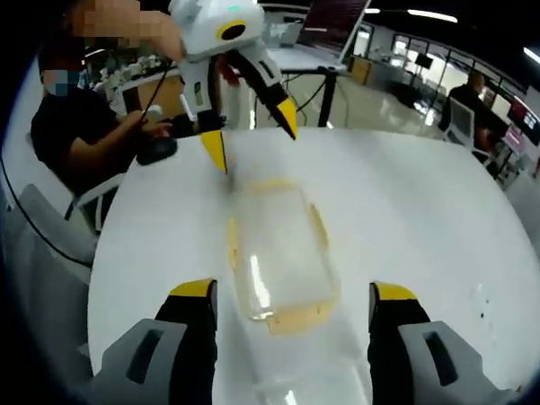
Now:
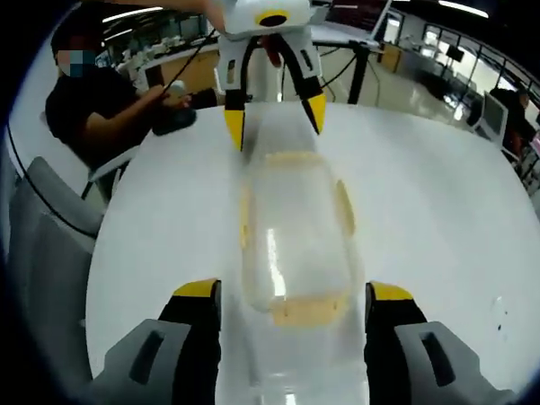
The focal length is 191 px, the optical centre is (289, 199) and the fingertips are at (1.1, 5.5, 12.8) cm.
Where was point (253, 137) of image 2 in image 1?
[233, 165]
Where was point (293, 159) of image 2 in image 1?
[271, 185]
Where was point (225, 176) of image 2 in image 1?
[208, 205]
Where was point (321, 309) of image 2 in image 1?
[307, 314]
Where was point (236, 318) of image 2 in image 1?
[235, 329]
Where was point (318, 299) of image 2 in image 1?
[304, 306]
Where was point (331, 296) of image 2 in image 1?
[315, 303]
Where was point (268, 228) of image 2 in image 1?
[253, 249]
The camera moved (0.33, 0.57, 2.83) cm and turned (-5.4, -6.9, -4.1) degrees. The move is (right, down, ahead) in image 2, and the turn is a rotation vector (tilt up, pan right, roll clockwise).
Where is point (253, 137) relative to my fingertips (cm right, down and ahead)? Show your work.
Match in image 1: (233, 165)
Lens distortion: small
Corrected for the turn = (233, 165) rotated by (5.4, 6.9, 4.1) degrees = (259, 144)
Shift in y = 144 - 137 = 7 px, too small to triangulate
Depth ~ 28.1 cm
Right of the camera ~ -5.5 cm
Down from the camera ~ -9.6 cm
From the fingertips = (right, down, depth) - fingertips = (-5.5, -9.6, 28.1) - (1.1, 5.5, 12.8) = (-6.6, -15.1, 15.3) cm
Between the fingers? no
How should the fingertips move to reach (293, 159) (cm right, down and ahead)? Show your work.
Match in image 1: (271, 185)
Lens distortion: small
Corrected for the turn = (271, 185) rotated by (5.4, 6.9, 4.1) degrees = (296, 166)
Shift in y = 166 - 159 = 7 px, too small to triangulate
Depth ~ 25.4 cm
Right of the camera = (x - centre x) * depth / focal length = (293 - 289) * 25.4 / 191 = 0.5 cm
Down from the camera = (y - centre y) * depth / focal length = (159 - 199) * 25.4 / 191 = -5.3 cm
From the fingertips = (right, down, depth) - fingertips = (0.5, -5.3, 25.4) - (1.1, 5.5, 12.8) = (-0.6, -10.8, 12.6) cm
Between the fingers? no
